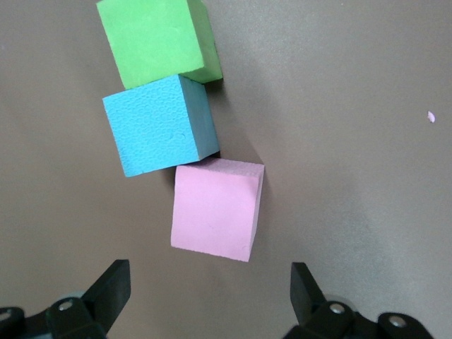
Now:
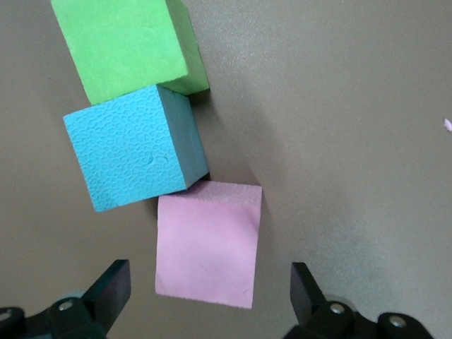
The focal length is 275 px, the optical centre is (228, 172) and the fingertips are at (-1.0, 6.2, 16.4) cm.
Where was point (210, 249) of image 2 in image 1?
[216, 211]
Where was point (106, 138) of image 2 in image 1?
[137, 117]
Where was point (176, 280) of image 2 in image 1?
[187, 235]
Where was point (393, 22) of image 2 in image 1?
[387, 23]
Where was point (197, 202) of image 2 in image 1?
[207, 172]
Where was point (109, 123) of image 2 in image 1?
[139, 105]
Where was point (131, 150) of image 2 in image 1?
[156, 127]
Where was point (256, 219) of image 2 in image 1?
[255, 188]
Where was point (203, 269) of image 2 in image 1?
[210, 227]
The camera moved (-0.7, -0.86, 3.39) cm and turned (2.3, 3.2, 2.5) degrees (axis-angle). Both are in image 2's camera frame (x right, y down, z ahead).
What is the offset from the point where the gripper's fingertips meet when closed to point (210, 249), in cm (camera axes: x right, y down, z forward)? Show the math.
Match in image 1: (216, 211)
Lens distortion: small
Corrected for the turn = (216, 211) rotated by (-2.3, -3.2, -2.5) degrees = (202, 223)
Parallax in y = 223 − 249 = -26 px
Pixels from centre = 223 − 172 = 51 px
Depth = (focal length × move down − pixels from centre × move ahead) / parallax = (275 × (-0.86) − 51 × 3.39) / (-26) = (-236.5 − 172.89) / (-26) = -409.39 / (-26) = 15.7 cm
Right of the camera = (x − centre x) × depth / focal length = (210 − 228) × 15.7 / 275 = -1.0 cm
Down from the camera = (y − centre y) × depth / focal length = (249 − 172) × 15.7 / 275 = 4.4 cm
Offset = (right, down, depth) − fingertips = (-1.0, 4.4, 15.7) − (-1.0, 6.2, 16.4) = (0.0, -1.8, -0.7) cm
If I closed now, would that point be between the fingertips? no
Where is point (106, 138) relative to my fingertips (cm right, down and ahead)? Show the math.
Match in image 1: (137, 117)
Lens distortion: small
Corrected for the turn = (137, 117) rotated by (-2.3, -3.2, -2.5) degrees = (118, 132)
Parallax in x = 118 − 106 = 12 px
Pixels from centre = 118 − 228 = -110 px
Depth = (focal length × move right − pixels from centre × move ahead) / parallax = (275 × (-0.7) − (-110) × 3.39) / 12 = (-192.5 − (-372.9)) / 12 = 180.4 / 12 = 15.0 cm
Right of the camera = (x − centre x) × depth / focal length = (106 − 228) × 15.0 / 275 = -6.7 cm
Down from the camera = (y − centre y) × depth / focal length = (138 − 172) × 15.0 / 275 = -1.9 cm
Offset = (right, down, depth) − fingertips = (-6.7, -1.9, 15.0) − (-1.0, 6.2, 16.4) = (-5.7, -8.1, -1.4) cm
If I closed now, would that point be between the fingertips? no
